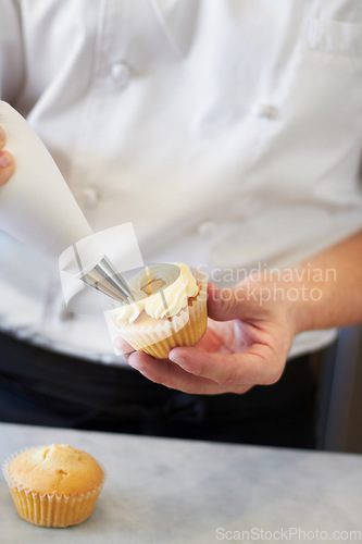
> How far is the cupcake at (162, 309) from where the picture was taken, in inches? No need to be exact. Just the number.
23
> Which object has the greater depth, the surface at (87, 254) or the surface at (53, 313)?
surface at (53, 313)
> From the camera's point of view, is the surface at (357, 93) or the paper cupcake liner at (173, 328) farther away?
surface at (357, 93)
